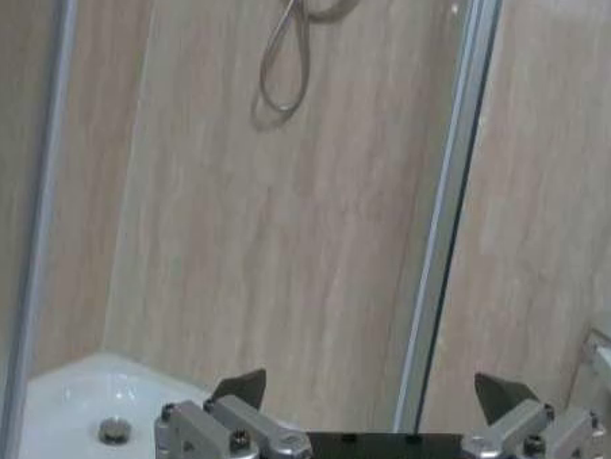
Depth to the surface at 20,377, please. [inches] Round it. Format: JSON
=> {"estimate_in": 19}
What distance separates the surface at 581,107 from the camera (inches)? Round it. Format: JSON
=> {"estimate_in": 43}
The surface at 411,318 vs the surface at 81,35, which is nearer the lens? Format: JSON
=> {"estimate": "surface at 411,318"}
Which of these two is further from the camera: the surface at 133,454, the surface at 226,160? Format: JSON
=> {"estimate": "surface at 226,160"}
